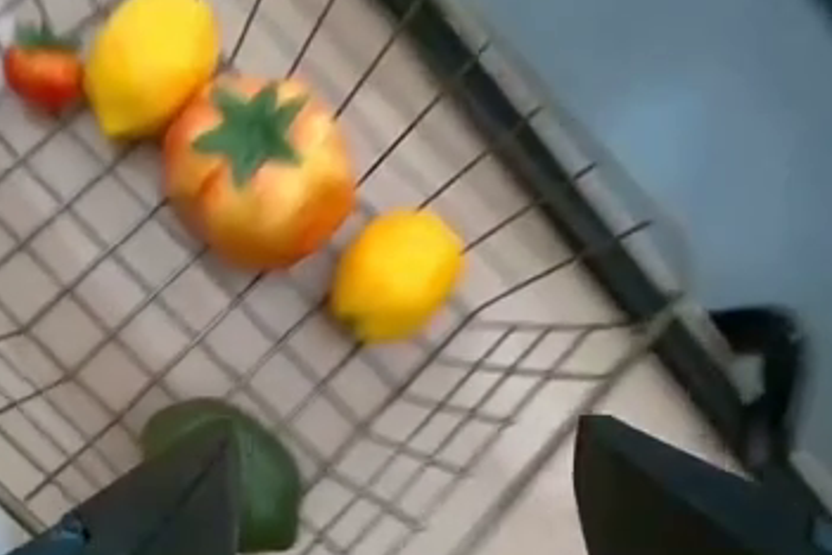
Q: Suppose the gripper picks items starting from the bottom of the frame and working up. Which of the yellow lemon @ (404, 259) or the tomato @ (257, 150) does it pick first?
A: the yellow lemon
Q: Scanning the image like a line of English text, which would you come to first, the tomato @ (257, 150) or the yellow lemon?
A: the tomato
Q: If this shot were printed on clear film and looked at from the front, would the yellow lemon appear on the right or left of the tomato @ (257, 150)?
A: right
